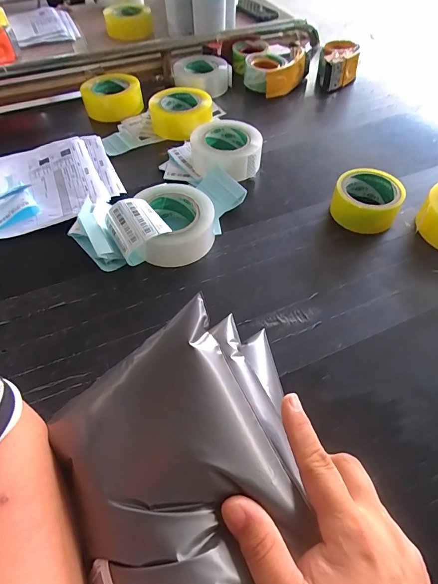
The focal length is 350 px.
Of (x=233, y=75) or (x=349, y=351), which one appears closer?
(x=349, y=351)

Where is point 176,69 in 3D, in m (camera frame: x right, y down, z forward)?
(-0.080, -0.422, 0.661)

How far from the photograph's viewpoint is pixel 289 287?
461mm

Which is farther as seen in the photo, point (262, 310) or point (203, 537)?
point (262, 310)

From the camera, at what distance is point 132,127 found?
2.027ft

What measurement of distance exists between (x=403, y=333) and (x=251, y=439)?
296 mm

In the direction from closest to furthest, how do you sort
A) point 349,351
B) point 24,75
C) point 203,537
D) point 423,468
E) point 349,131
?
point 203,537 → point 423,468 → point 349,351 → point 24,75 → point 349,131

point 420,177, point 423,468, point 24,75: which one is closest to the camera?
point 423,468

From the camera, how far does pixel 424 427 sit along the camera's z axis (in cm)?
36.1

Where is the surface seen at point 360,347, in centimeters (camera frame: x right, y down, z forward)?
(16.8, 6.5, 41.3)

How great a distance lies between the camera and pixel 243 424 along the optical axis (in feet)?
0.695

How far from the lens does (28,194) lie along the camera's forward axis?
0.496m

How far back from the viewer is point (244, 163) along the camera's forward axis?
0.550 meters

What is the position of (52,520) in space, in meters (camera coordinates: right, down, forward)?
(-0.093, 0.127, 0.194)

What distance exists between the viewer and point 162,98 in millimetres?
596

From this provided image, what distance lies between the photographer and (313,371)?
0.396 metres

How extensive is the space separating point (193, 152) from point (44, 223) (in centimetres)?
25.2

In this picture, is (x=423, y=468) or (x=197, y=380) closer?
(x=197, y=380)

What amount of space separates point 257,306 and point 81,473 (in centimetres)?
28.4

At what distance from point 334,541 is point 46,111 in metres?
0.700

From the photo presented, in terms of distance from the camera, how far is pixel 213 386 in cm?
21.2

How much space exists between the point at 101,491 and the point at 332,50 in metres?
0.826

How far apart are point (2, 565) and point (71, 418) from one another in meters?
0.085
